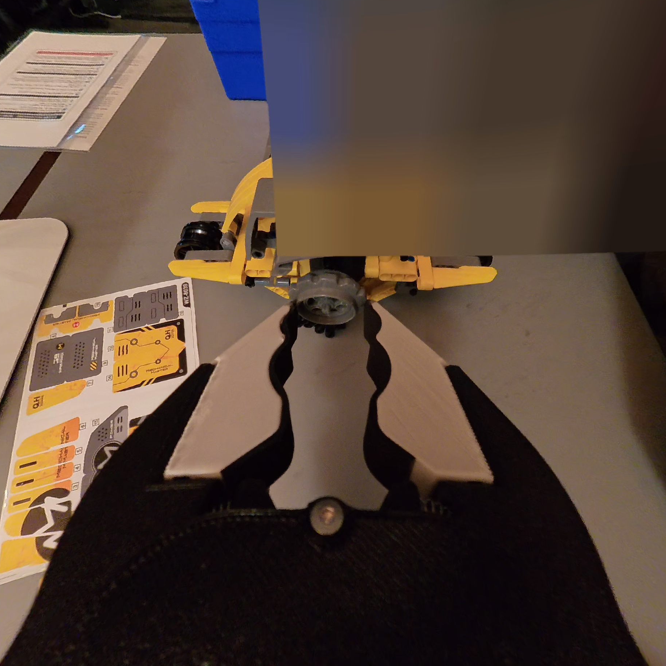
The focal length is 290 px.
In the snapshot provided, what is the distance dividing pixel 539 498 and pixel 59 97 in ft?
2.05

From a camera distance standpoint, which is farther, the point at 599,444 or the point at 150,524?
the point at 599,444

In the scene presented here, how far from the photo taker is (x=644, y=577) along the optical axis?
0.559 ft

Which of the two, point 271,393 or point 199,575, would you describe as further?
point 271,393

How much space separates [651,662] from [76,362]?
40.5cm

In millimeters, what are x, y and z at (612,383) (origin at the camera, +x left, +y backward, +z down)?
(-209, -220, 38)

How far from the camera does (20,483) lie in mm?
192

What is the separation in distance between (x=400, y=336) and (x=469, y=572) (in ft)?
0.23

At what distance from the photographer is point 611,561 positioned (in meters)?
0.17

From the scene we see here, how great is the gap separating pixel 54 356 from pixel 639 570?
1.380ft

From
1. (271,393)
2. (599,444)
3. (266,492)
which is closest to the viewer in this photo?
(266,492)

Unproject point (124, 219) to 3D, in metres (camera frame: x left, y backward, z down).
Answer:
(0.210, -0.294, -0.114)

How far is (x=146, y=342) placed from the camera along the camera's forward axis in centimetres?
23.6

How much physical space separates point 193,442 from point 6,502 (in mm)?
228

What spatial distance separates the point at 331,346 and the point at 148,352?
0.15 m

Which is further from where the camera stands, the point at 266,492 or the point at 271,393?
the point at 271,393

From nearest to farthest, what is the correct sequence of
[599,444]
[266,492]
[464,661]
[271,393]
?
[464,661], [266,492], [271,393], [599,444]

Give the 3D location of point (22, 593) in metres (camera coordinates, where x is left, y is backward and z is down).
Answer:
(0.178, -0.168, 0.149)

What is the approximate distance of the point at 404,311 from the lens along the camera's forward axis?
0.812 feet

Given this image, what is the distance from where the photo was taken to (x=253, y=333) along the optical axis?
10.8 cm

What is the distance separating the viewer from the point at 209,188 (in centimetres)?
31.3

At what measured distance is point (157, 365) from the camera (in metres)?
0.23

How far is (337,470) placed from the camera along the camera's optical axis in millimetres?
196
